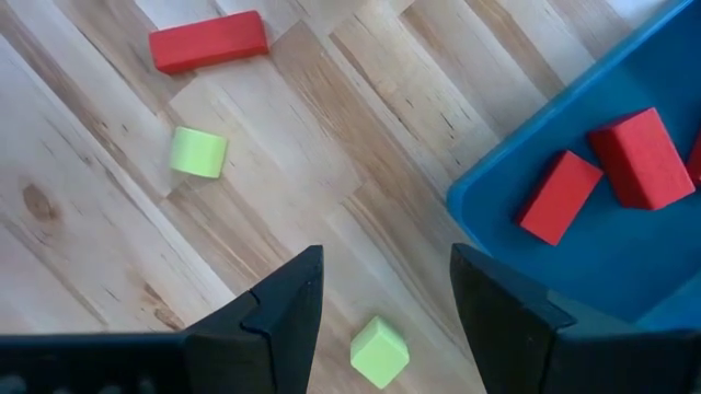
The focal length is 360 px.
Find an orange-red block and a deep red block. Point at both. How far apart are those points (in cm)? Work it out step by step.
Orange-red block: pixel (567, 185), depth ≈ 24.1 cm
Deep red block: pixel (208, 43), depth ≈ 24.0 cm
Gap in the image plane ≈ 26.4 cm
Depth gap = 24.1 - 24.0 = 0.1 cm
Distance = sqrt(gap in the image plane^2 + depth gap^2) = sqrt(26.4^2 + 0.1^2) = 26.4 cm
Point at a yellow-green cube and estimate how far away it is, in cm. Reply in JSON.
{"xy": [378, 345], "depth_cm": 23.5}
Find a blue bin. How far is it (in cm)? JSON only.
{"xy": [621, 264], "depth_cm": 26.2}
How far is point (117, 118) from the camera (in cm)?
25.9
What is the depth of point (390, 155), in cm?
26.0
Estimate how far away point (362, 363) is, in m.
0.236
